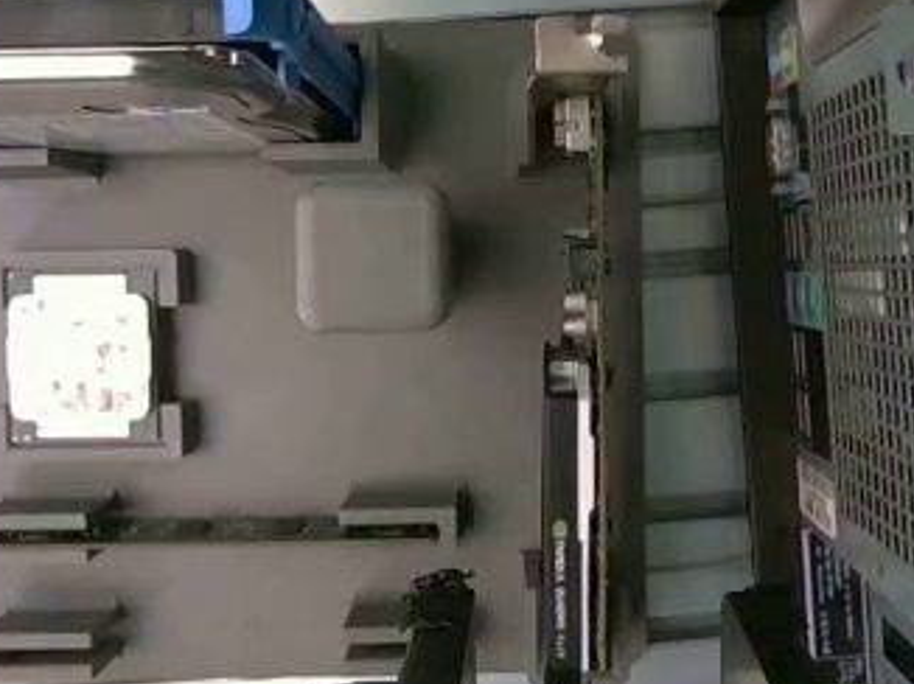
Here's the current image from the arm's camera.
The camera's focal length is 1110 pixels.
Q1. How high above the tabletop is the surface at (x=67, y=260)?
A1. 0.7 inches

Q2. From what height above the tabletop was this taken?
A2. 13.8 inches

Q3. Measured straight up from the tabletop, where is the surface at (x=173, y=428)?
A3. 0.6 inches

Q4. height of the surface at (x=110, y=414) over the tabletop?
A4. 0.8 inches

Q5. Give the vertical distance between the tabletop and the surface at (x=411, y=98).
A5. 0.0 inches

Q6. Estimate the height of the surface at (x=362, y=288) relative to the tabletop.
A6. 5.5 inches

